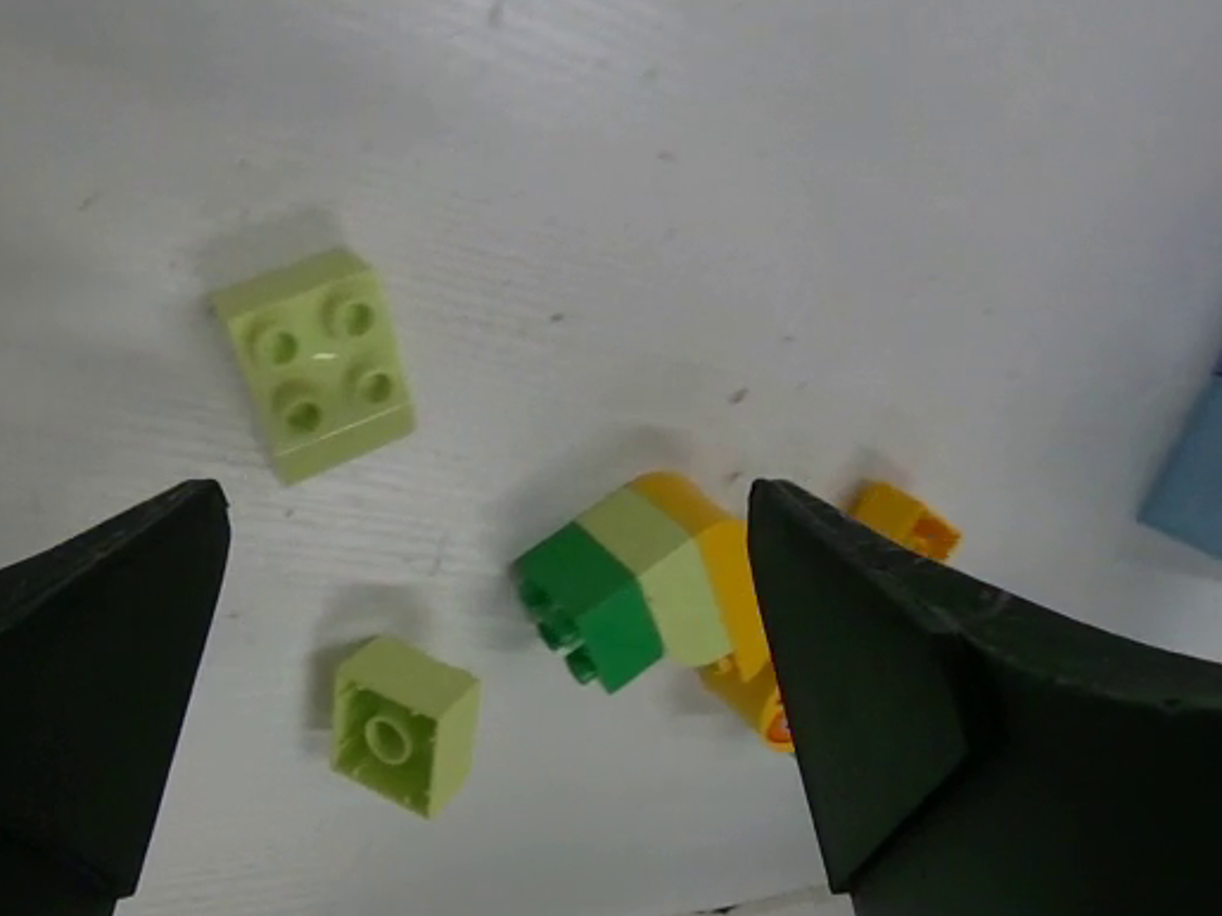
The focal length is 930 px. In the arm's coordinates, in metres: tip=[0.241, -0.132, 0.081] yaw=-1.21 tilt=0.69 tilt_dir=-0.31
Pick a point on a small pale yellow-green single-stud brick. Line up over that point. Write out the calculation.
Small pale yellow-green single-stud brick: pixel (404, 722)
Spot straight below the gripper: (370, 395)
Offset right in the picture ≈ 0.003 m
Offset up in the picture ≈ -0.086 m
Picture right, in the arm's axes = (cos(yaw), sin(yaw)) = (cos(-1.21), sin(-1.21)) = (0.353, -0.936)
Picture up, in the arm's axes = (-sin(yaw), cos(yaw)) = (0.936, 0.353)
Move = offset right × picture right + offset up × picture up = 0.003 × (0.353, -0.936) + (-0.086) × (0.936, 0.353) = (-0.079, -0.033) m
Goal = tip + move = (0.241, -0.132) + (-0.079, -0.033) = (0.162, -0.165) m
Distance to move = √((-0.079)² + (-0.033)²) = 0.086 m
Already lined up (within 0.02 m)? 0.086 ≥ 0.02, so no
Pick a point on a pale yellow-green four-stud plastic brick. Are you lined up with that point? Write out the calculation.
Pale yellow-green four-stud plastic brick: pixel (314, 361)
Spot straight below the gripper: (370, 395)
Offset right in the picture ≈ -0.010 m
Offset up in the picture ≈ 0.009 m
Picture right, in the arm's axes = (cos(yaw), sin(yaw)) = (cos(-1.21), sin(-1.21)) = (0.353, -0.936)
Picture up, in the arm's axes = (-sin(yaw), cos(yaw)) = (0.936, 0.353)
Move = offset right × picture right + offset up × picture up = -0.010 × (0.353, -0.936) + 0.009 × (0.936, 0.353) = (0.005, 0.013) m
Goal = tip + move = (0.241, -0.132) + (0.005, 0.013) = (0.246, -0.119) m
Distance to move = √(0.005² + 0.013²) = 0.014 m
Lined up (within 0.02 m)? 0.014 < 0.02, so yes
